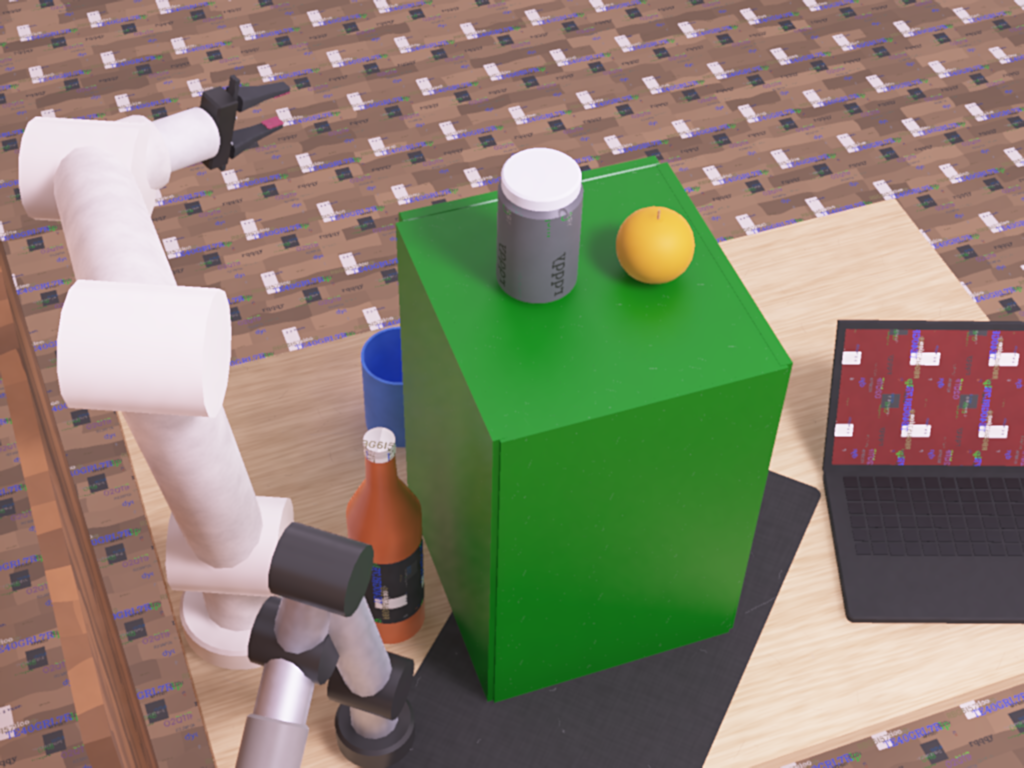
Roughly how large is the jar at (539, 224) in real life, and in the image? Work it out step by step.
Real size ≈ 14.0 cm
Opposite edges: (538, 302), (541, 148)
Apparent size = √((541 - 538)² + (302 - 148)²) = 154 px
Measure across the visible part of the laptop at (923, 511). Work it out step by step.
Real size ≈ 33.9 cm
Opposite edges: (923, 320), (923, 623)
Apparent size = 623 - 320 = 303 px
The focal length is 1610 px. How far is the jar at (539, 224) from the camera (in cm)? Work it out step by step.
Depth = focal length · real size / apparent size = 1610 · 14.0 / 154 = 146.4 cm
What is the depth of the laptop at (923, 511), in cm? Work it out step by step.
Depth = focal length · real size / apparent size = 1610 · 33.9 / 303 = 180.1 cm
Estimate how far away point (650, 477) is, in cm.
147.9
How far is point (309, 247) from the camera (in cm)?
348.2
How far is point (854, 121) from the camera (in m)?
3.802
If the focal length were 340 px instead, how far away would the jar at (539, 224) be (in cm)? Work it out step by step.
Depth = focal length · real size / apparent size = 340 · 14.0 / 154 = 30.9 cm
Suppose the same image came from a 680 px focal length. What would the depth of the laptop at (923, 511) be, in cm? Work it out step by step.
Depth = focal length · real size / apparent size = 680 · 33.9 / 303 = 76.1 cm
